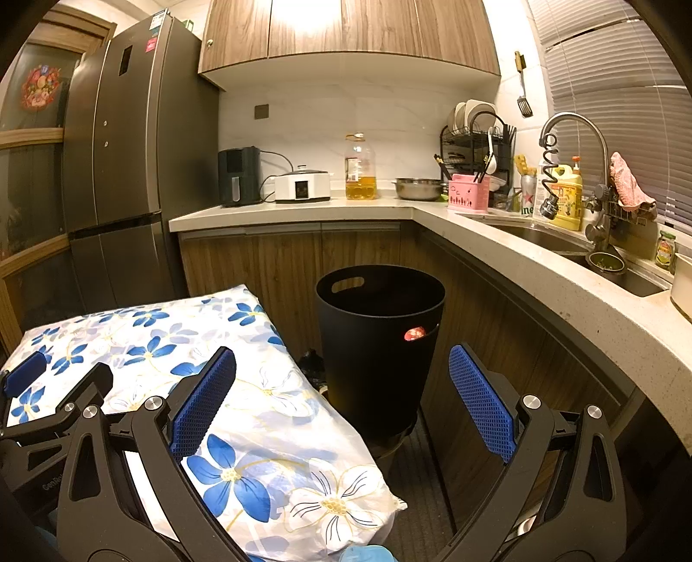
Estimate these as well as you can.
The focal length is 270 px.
> i need the depth for pixel (250, 144)
I need it in m. Reply in plain English.
I'd estimate 1.3m.
> i need the depth for pixel (347, 161)
I need it in m. Reply in plain English.
I'd estimate 1.2m.
> i need the depth for pixel (406, 192)
I need it in m. Reply in plain English.
I'd estimate 1.3m.
> i need the depth for pixel (319, 135)
I need it in m. Reply in plain English.
I'd estimate 1.3m.
